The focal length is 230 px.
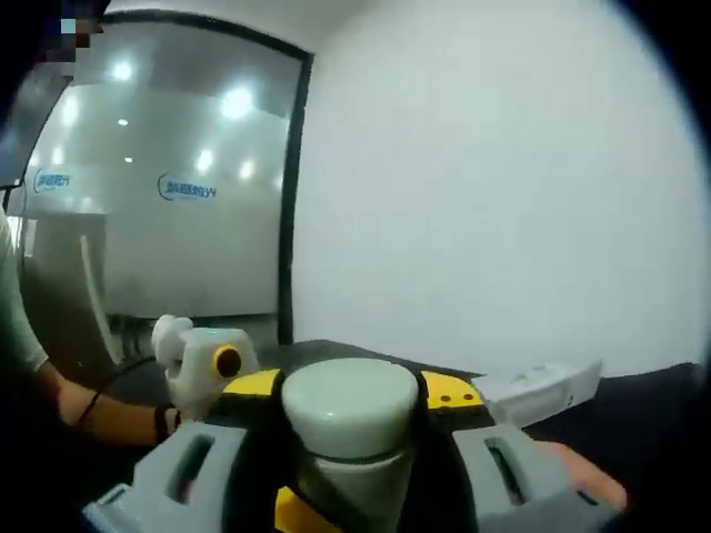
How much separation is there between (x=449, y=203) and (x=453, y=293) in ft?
0.680

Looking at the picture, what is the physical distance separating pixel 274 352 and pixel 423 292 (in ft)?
1.416

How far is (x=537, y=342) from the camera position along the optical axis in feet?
1.134

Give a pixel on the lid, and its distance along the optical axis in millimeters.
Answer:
[347, 405], 74 millimeters

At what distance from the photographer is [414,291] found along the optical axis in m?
0.558

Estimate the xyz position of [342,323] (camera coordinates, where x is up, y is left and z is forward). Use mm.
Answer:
(-185, 34, 726)

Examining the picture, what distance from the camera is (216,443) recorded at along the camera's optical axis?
0.145ft

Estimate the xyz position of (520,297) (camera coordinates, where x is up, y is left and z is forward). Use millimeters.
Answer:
(-64, -336, 382)

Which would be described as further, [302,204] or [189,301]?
[302,204]

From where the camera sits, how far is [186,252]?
66.5 cm

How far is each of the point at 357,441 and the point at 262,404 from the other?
1.46 inches

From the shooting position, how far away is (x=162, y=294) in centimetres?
59.8

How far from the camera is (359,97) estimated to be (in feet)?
2.333

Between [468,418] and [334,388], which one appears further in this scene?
[334,388]

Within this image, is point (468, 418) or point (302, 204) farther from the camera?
point (302, 204)

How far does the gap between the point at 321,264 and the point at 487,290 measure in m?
0.544

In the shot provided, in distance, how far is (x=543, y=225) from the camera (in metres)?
0.349

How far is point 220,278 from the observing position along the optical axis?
29.89 inches
